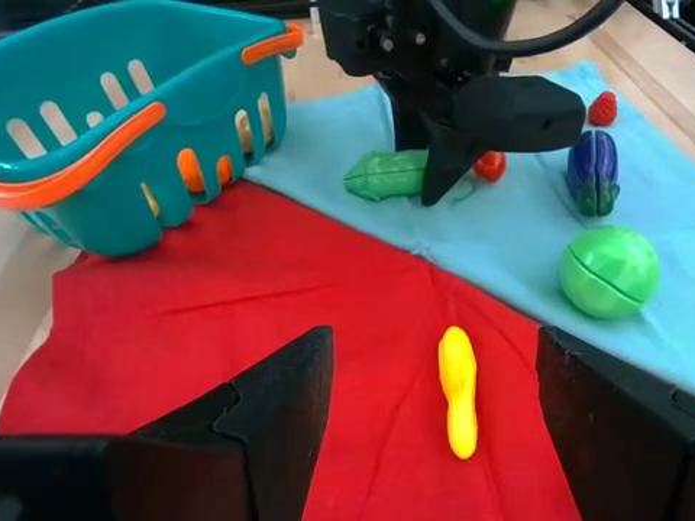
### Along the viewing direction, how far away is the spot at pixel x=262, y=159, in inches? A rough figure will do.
15 in

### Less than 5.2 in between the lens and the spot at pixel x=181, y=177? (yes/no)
No

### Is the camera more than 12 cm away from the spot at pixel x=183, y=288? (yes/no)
Yes

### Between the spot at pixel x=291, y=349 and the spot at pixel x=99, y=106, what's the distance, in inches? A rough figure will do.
15 in

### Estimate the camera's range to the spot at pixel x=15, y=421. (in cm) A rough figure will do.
23 cm

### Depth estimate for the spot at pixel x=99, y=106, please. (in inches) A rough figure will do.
16 in

